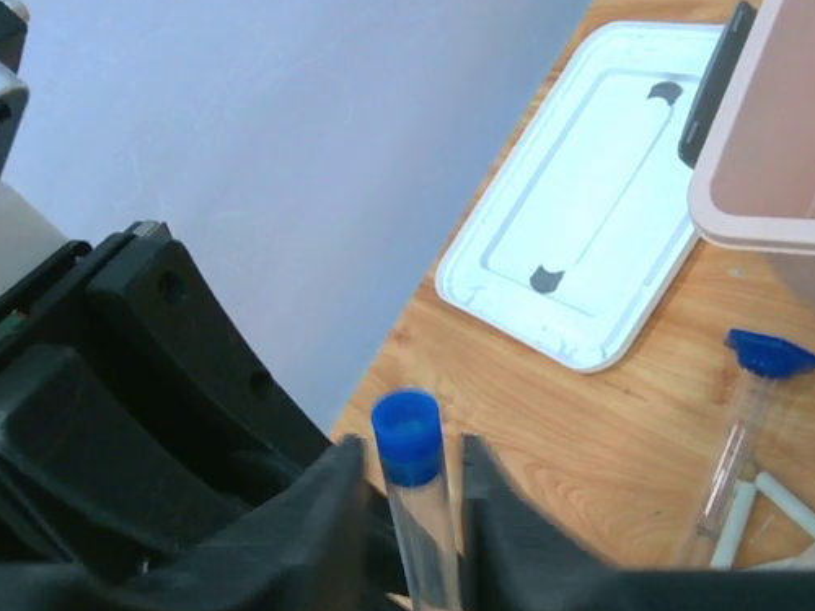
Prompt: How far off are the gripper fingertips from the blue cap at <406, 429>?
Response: 0.8cm.

